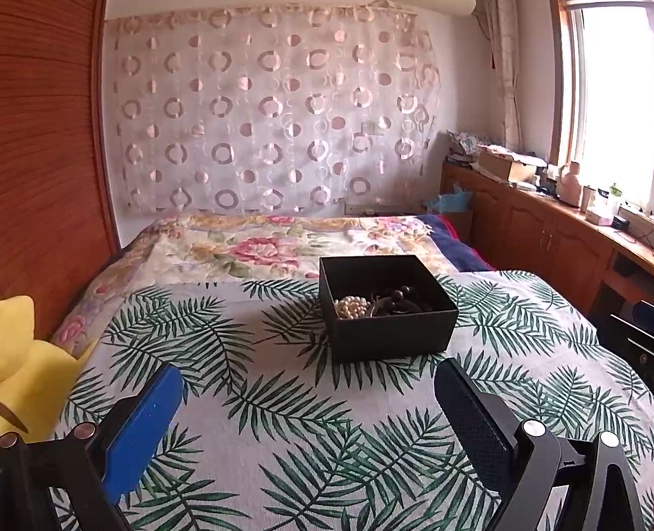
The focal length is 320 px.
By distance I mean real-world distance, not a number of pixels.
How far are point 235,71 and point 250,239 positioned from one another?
124.0 cm

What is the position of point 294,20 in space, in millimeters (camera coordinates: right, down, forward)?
(-188, -1613, 1594)

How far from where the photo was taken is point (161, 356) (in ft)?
0.957

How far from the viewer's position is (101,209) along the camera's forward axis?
102.1cm

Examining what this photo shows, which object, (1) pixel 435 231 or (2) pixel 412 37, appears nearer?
(1) pixel 435 231

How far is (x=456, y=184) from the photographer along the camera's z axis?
205.9cm

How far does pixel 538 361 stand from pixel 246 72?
82.90 inches

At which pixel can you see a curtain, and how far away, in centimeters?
[269,112], 186.2 centimeters

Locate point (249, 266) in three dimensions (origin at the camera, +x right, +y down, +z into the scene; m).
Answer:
(-0.267, 0.002, 1.059)

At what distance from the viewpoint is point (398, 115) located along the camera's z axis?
6.509 ft

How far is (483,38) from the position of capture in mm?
1767

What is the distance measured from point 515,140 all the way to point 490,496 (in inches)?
90.23

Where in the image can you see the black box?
[387, 315]

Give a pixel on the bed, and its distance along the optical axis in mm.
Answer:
[288, 438], 224 mm

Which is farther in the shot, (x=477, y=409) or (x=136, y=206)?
(x=136, y=206)

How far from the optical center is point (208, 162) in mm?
1931

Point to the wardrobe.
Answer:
(28, 131)

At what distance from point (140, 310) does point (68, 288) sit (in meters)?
0.738

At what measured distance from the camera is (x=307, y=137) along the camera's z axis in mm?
1984

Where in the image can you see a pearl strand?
[351, 307]

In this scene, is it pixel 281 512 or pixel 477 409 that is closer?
pixel 477 409

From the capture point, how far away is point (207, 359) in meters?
0.296
